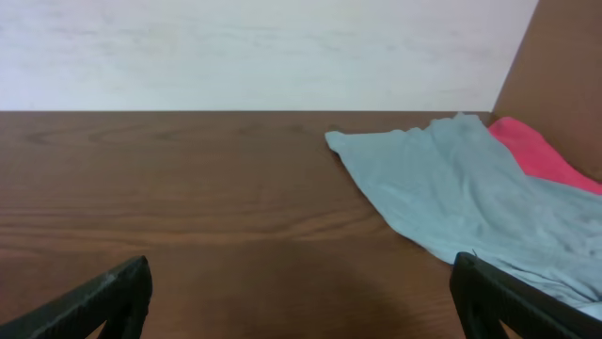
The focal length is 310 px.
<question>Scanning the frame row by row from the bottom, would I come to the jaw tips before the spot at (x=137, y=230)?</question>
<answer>Yes.</answer>
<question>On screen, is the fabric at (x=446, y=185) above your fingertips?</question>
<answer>Yes.</answer>
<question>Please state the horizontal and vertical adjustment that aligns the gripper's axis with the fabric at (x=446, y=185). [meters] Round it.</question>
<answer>Shift 0.19 meters to the right and 0.12 meters down.</answer>
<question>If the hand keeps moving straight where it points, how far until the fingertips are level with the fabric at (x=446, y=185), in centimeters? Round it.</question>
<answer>29 centimeters along the approach axis.</answer>
